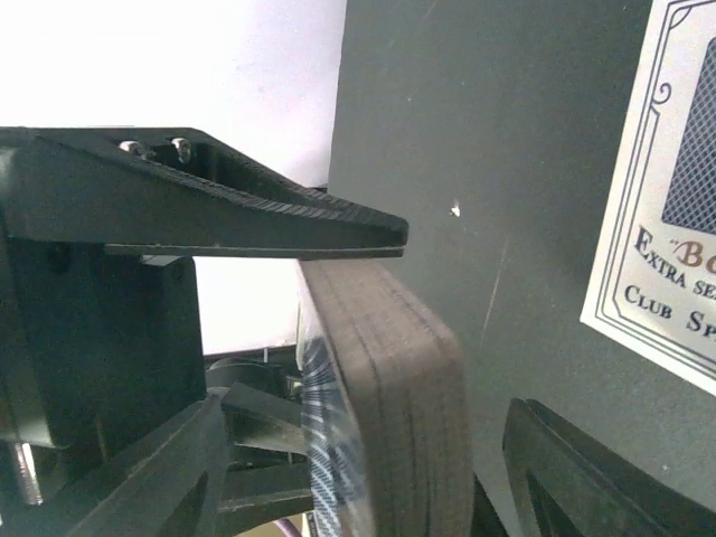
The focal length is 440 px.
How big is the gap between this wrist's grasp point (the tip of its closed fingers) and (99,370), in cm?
6.4

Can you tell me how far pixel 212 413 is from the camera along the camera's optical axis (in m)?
0.088

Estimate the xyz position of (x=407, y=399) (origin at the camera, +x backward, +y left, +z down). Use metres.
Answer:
(-0.064, -0.008, 0.019)

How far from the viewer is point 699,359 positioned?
99 mm

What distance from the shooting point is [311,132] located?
513mm

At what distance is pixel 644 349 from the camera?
11.2 cm

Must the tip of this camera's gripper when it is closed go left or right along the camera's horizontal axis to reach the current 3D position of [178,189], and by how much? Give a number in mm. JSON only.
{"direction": "left", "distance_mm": 38}

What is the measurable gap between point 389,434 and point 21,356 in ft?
0.255

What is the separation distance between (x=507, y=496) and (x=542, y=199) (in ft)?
0.453

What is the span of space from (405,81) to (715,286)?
0.754ft

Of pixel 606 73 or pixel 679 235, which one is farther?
pixel 606 73

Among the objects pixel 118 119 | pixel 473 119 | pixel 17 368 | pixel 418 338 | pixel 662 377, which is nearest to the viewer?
pixel 418 338

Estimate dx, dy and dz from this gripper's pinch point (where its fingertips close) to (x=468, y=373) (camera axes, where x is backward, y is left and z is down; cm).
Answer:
(-13.6, -5.8, 2.1)

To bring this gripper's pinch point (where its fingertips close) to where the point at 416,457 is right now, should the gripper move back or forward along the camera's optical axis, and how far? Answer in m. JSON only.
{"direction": "back", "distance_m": 0.029}

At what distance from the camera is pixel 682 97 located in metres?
0.099

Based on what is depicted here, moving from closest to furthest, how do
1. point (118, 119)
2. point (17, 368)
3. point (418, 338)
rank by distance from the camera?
point (418, 338) → point (17, 368) → point (118, 119)

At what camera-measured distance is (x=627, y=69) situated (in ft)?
0.435

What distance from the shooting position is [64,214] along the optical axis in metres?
0.084

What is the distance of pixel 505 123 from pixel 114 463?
186 mm

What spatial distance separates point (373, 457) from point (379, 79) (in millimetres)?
306

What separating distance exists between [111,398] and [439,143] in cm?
20.3

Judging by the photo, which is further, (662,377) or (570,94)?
(570,94)

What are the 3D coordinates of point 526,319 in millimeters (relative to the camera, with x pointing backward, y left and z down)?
(-185, -73, 21)

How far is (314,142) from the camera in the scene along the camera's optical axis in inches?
20.62

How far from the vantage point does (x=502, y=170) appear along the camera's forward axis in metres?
0.193

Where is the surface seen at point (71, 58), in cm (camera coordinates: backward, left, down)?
(-41.2, 26.9, -20.1)

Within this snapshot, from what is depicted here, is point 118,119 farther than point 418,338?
Yes
